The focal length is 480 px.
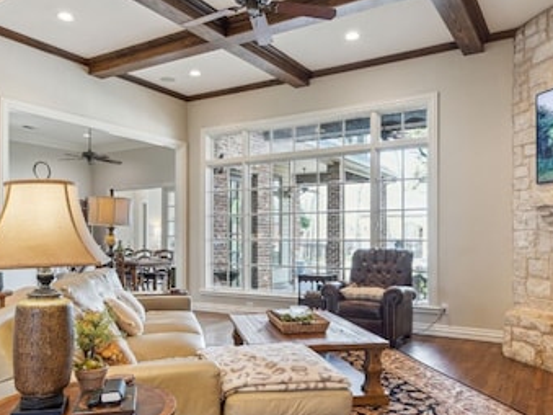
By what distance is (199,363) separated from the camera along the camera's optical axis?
2.06m

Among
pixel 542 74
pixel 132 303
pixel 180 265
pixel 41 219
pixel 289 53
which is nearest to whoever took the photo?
pixel 41 219

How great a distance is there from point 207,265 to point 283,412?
5489 mm

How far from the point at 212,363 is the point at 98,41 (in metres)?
4.53

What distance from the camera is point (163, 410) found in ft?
5.03

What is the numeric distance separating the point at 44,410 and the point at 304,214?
18.2ft

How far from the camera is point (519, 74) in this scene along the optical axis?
5.13m

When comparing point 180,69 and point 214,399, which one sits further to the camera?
point 180,69

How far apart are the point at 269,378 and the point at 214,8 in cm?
378

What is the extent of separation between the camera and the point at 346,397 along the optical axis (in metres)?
2.14

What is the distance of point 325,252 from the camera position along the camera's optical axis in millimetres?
6603

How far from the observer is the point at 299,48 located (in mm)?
5713

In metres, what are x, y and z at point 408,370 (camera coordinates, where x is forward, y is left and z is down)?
(4.07, -1.13, 1.40)

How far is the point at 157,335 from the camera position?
324 centimetres

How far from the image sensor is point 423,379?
3792 mm

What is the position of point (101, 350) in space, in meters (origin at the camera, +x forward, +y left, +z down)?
(2.02, 0.76, 0.62)

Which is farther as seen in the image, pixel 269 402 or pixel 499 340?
pixel 499 340

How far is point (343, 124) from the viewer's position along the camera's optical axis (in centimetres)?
657

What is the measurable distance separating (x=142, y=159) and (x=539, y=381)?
26.8 ft

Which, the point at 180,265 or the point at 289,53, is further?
the point at 180,265

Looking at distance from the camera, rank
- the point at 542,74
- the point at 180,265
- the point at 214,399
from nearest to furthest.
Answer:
1. the point at 214,399
2. the point at 542,74
3. the point at 180,265

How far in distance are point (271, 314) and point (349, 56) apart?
11.5ft

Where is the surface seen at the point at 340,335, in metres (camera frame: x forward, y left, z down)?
(3.41, -0.45, 0.93)
